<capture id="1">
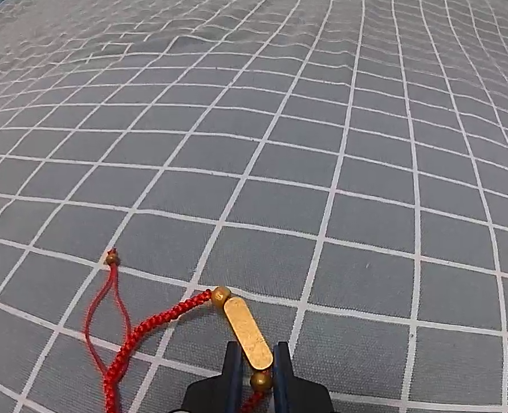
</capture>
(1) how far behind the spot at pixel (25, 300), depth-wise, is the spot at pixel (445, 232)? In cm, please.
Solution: 2.9 centimetres.
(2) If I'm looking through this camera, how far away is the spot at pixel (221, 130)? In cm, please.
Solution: 23.7 centimetres.
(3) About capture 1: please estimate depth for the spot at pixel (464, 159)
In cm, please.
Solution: 22.5 centimetres.
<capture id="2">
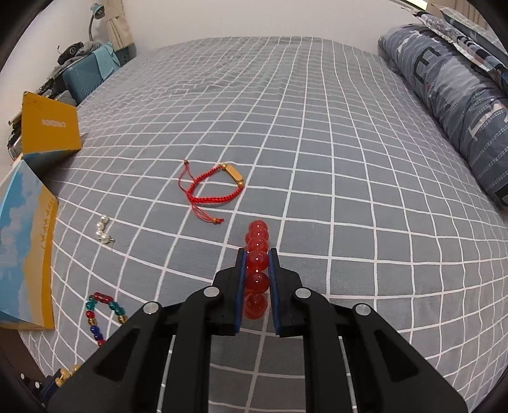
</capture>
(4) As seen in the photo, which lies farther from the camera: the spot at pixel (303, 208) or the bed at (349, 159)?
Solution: The bed at (349, 159).
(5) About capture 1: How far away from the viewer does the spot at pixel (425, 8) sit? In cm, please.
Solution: 48.6 centimetres.
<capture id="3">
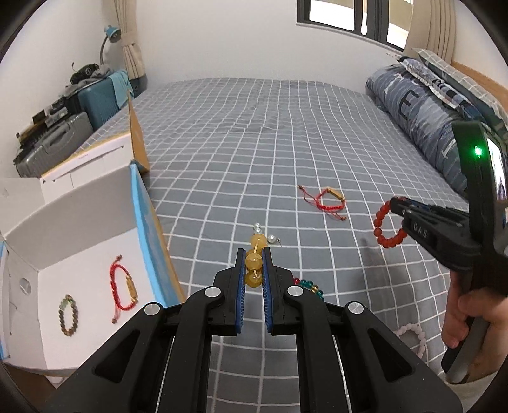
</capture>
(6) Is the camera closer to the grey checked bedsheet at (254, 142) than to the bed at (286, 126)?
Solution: Yes.
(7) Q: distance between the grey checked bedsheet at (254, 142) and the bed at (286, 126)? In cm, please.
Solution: 16.9 centimetres.
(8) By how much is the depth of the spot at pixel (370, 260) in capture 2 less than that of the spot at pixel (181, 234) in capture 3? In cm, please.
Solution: 13.1 centimetres.
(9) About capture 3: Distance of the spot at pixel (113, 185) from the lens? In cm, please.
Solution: 22.7 centimetres.
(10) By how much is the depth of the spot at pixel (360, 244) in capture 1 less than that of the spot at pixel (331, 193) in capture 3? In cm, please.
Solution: 20.3 centimetres.
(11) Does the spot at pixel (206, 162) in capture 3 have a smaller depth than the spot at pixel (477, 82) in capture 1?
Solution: No.
